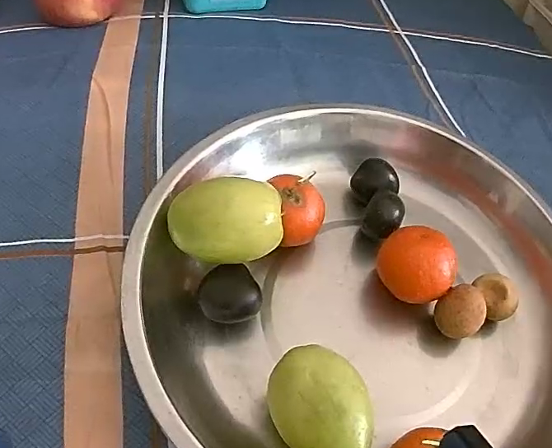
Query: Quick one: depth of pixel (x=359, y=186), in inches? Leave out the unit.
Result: 10.7
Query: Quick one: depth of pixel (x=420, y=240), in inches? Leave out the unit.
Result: 9.0
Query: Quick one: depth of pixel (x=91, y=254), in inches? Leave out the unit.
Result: 9.3
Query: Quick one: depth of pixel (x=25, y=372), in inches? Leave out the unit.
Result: 7.6
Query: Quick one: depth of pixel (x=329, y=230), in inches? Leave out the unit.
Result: 10.4
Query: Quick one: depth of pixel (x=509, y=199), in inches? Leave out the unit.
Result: 10.5
